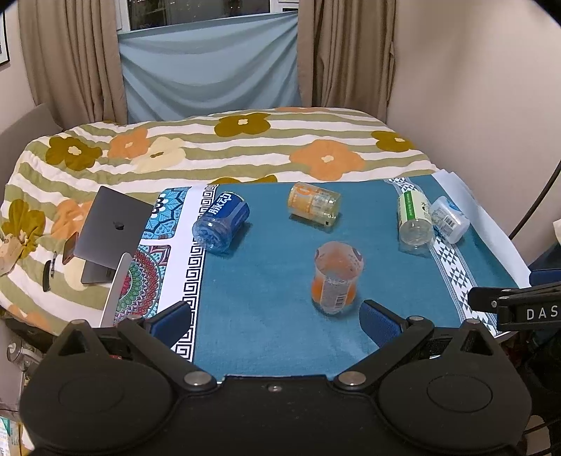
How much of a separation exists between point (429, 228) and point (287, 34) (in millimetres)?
1453

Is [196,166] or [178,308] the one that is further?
[196,166]

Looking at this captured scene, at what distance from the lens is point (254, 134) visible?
3.455 ft

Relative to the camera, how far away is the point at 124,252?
61.8cm

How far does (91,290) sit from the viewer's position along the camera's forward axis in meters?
0.579

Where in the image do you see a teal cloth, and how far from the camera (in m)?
(267, 267), 0.394 m

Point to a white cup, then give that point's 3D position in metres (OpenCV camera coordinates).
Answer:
(450,219), at (0.310, -0.044, 0.389)

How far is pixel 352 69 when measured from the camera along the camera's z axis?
123.7 cm

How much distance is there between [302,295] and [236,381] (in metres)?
0.306

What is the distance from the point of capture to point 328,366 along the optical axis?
0.290 meters

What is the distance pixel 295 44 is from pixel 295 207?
4.522 feet

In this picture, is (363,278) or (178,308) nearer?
(178,308)

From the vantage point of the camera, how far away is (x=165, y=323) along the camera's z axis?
4.37 inches

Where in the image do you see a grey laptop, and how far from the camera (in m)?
[109,231], 0.613 m

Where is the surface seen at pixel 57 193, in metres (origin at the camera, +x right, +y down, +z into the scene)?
(-0.886, -0.205, 0.772)

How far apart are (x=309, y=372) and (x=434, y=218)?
0.349m

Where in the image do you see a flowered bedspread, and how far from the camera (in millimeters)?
[245, 147], 1000 millimeters

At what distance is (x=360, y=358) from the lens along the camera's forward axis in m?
0.294

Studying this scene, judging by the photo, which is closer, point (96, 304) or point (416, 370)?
point (416, 370)

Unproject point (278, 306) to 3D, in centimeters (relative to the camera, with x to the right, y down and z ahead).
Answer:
(0.3, 8.6, 35.0)

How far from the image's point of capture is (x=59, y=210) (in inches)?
29.08

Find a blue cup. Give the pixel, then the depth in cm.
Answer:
(222, 221), 38.2 cm

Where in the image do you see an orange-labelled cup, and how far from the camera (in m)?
(336, 277), 0.279 m
